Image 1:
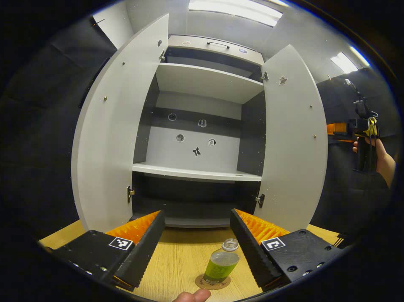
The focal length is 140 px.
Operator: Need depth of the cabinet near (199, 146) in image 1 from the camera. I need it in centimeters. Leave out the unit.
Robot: 69.1
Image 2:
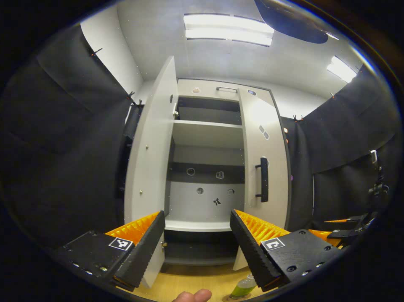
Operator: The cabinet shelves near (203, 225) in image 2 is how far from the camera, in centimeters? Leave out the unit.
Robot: 45.2
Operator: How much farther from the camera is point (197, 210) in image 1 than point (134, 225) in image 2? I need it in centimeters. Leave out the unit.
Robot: 45.7
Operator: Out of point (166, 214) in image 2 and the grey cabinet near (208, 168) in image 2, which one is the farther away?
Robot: grey cabinet near (208, 168) in image 2
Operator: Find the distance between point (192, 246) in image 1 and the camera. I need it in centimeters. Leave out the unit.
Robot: 44.0
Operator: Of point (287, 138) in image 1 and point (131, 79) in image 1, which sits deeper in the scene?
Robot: point (287, 138) in image 1
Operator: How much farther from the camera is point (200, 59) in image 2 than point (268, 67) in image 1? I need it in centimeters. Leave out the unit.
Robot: 111.8
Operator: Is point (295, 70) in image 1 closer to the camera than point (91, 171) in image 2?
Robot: yes
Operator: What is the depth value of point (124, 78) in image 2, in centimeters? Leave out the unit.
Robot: 127.4
